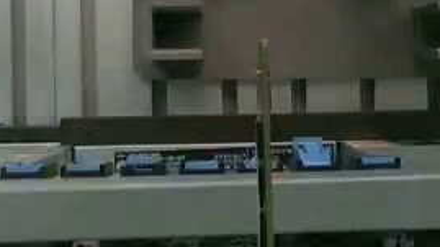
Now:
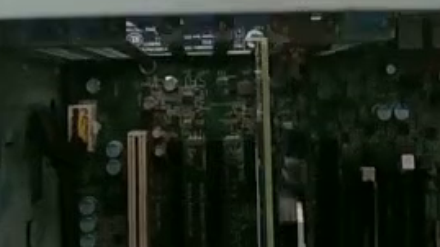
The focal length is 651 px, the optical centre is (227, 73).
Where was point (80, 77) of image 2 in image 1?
hidden
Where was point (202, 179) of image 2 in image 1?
out of view
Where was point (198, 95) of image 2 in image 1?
hidden
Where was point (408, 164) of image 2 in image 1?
out of view
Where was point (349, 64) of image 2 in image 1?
hidden
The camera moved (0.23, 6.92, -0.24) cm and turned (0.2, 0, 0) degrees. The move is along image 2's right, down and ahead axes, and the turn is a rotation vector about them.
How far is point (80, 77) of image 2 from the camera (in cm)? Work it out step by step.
Same point in image 1: hidden, so can't triangulate
Depth ≈ 34.9 cm
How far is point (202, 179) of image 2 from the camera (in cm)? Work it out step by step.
Same point in image 1: out of view, so can't triangulate
Depth ≈ 34.9 cm
